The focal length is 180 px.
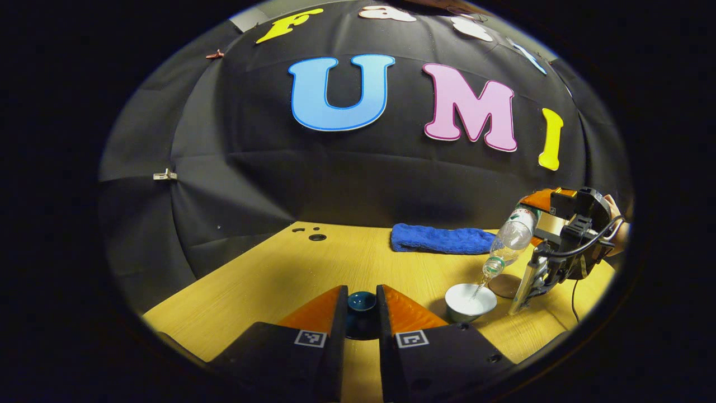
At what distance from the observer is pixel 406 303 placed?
105 mm

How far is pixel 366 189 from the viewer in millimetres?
570

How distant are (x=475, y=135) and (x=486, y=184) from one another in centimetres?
19.0

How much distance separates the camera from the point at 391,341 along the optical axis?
6.4cm

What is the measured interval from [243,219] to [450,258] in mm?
732

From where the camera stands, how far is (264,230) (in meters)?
0.663

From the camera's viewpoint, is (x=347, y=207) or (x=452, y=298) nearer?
(x=452, y=298)

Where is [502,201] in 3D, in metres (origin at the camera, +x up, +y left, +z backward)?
(0.017, -0.510, -0.511)

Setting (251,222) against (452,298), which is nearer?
(452,298)

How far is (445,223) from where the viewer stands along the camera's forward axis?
586 millimetres

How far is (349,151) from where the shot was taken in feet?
1.686

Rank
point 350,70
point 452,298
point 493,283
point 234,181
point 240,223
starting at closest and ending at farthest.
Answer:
1. point 452,298
2. point 493,283
3. point 350,70
4. point 234,181
5. point 240,223

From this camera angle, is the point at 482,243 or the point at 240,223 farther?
the point at 240,223

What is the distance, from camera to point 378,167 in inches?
20.83

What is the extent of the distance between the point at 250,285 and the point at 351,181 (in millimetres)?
432

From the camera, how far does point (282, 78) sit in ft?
1.275

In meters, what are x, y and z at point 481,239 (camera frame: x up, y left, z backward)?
(-0.120, -0.374, -0.466)

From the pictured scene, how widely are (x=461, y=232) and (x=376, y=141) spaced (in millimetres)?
440

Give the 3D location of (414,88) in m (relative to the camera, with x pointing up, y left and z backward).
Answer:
(0.389, -0.154, -0.408)

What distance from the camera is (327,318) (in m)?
0.086

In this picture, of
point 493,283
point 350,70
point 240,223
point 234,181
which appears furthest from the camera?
point 240,223

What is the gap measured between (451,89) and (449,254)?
21.76 inches

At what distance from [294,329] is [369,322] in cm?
5.6
